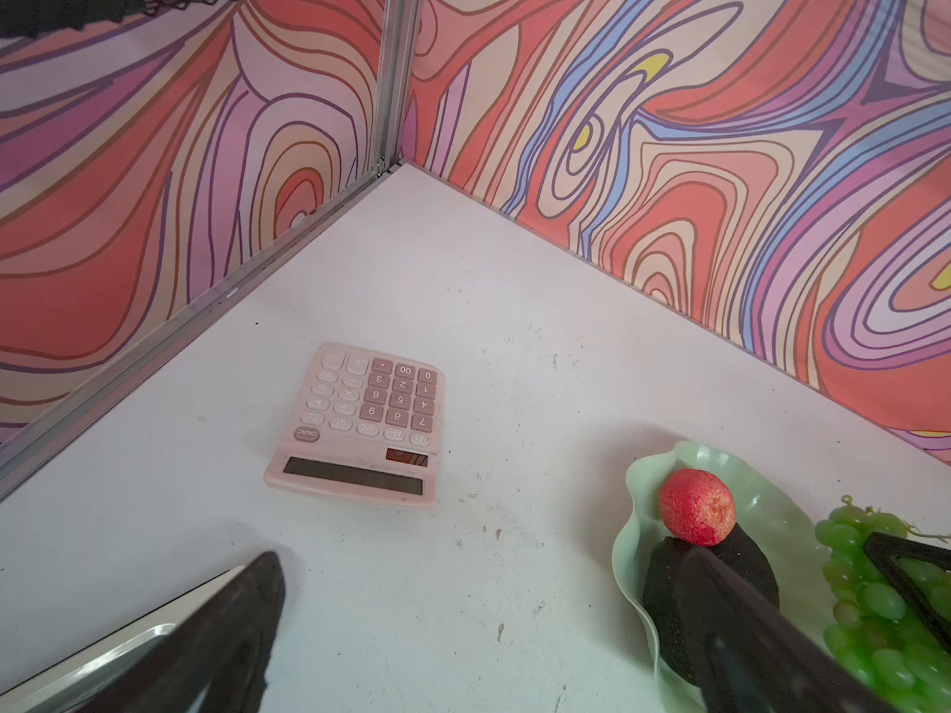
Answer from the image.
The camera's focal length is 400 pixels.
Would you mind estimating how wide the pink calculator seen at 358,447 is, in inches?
4.7 inches
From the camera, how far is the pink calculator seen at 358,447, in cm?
31.1 centimetres
